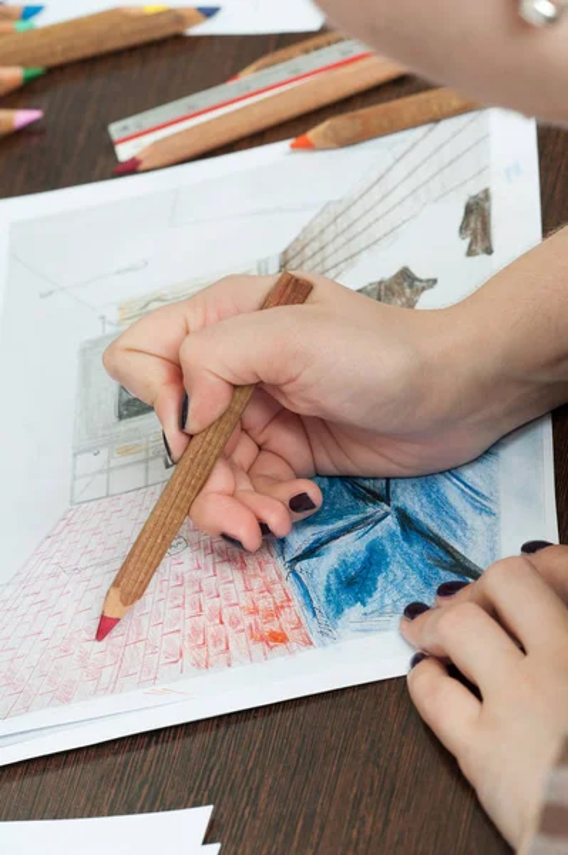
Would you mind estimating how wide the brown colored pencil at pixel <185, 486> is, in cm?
Approximately 1.2 cm.
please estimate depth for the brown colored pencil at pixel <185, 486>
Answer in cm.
Approximately 56.9 cm.
